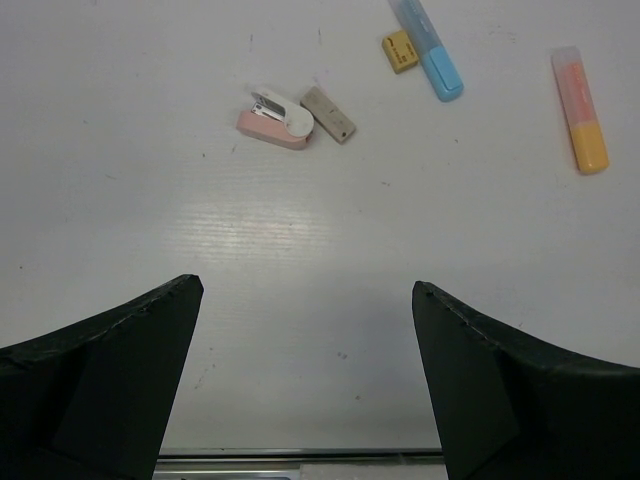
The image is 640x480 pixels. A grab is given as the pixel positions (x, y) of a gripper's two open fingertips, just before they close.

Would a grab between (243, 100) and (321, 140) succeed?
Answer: Yes

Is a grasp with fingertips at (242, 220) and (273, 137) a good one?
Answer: No

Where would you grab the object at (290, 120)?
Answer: [[267, 154], [290, 93]]

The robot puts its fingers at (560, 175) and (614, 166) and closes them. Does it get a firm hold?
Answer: No

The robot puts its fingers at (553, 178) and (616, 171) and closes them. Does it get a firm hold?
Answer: No

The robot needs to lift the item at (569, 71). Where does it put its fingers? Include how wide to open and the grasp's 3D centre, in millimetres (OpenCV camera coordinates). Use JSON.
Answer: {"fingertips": [[553, 118], [600, 110]], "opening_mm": 45, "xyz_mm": [238, -120, 360]}

